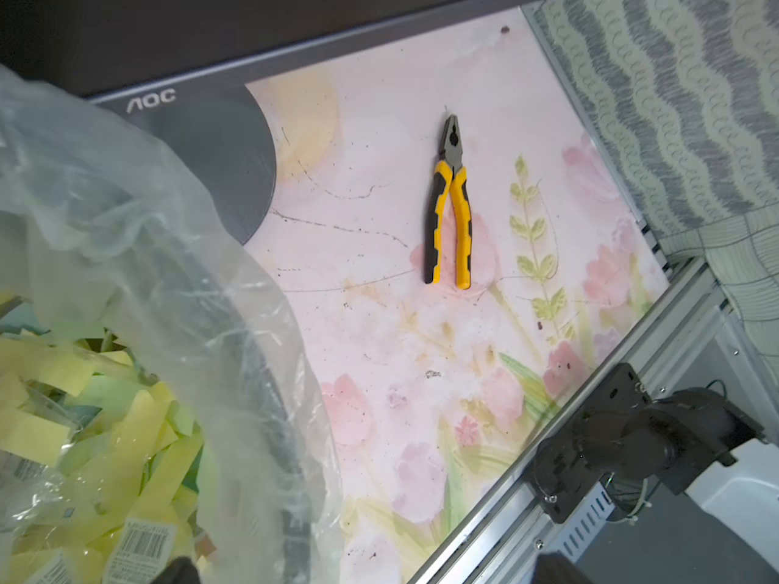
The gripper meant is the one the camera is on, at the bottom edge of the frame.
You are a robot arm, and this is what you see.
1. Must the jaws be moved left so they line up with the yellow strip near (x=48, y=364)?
Yep.
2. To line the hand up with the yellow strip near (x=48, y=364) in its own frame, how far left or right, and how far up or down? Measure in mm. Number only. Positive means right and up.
(-173, -20)
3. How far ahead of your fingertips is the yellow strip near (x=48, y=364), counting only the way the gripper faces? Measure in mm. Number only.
131
